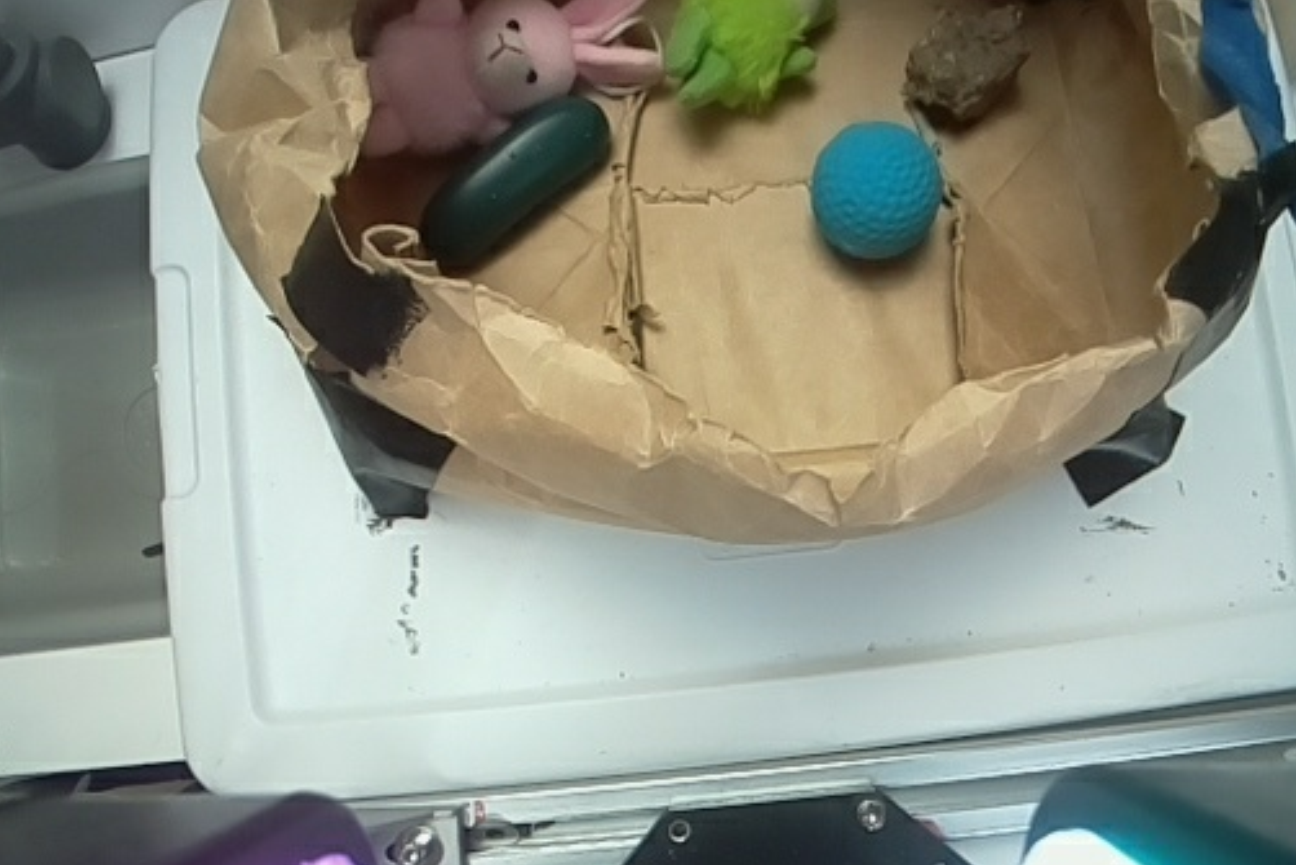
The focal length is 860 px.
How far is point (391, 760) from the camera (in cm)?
27.6
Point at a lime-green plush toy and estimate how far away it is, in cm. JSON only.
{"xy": [757, 16], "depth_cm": 25.6}
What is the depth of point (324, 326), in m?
0.167
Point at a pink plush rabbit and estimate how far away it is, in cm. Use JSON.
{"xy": [478, 58], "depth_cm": 25.1}
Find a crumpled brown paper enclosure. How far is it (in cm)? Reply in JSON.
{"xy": [667, 429], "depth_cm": 15.8}
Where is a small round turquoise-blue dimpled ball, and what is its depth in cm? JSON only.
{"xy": [876, 194], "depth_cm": 24.3}
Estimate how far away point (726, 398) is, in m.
0.275
